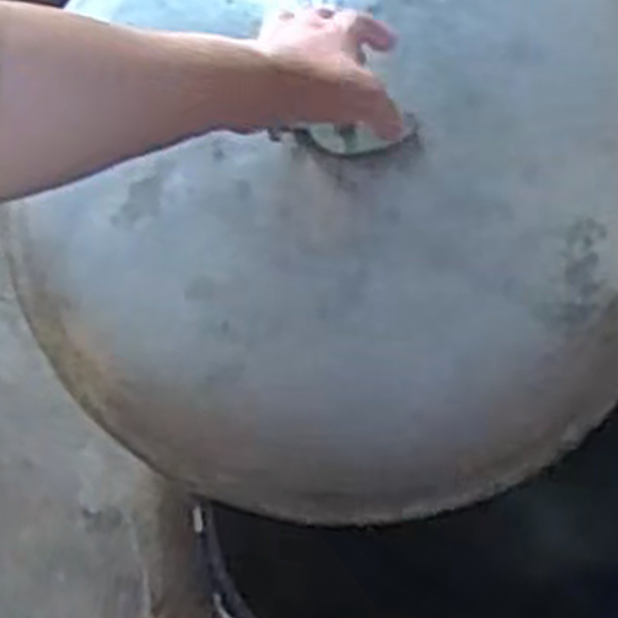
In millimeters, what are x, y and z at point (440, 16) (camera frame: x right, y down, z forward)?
(85, -190, 820)

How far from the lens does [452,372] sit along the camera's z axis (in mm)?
775

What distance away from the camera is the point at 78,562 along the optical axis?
1.172 meters

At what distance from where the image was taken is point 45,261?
31.96 inches

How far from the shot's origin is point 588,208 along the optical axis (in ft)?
2.617

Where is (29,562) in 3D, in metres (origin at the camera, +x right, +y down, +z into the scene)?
(-0.245, 0.220, 1.169)

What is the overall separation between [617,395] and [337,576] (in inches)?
8.18

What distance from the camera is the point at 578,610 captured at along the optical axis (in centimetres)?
78.4

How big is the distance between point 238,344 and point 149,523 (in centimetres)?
44.8

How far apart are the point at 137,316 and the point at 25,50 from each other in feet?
1.101

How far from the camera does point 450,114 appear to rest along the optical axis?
0.781 metres

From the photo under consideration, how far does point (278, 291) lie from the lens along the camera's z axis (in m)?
0.777

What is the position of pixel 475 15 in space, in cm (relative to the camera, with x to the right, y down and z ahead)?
(10.8, -19.1, 81.9)

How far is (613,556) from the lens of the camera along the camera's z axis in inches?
30.66

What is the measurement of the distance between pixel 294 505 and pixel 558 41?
1.113ft

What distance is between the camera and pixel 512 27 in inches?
31.99

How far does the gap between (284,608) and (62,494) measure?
1.376ft

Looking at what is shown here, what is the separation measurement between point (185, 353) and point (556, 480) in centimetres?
23.8
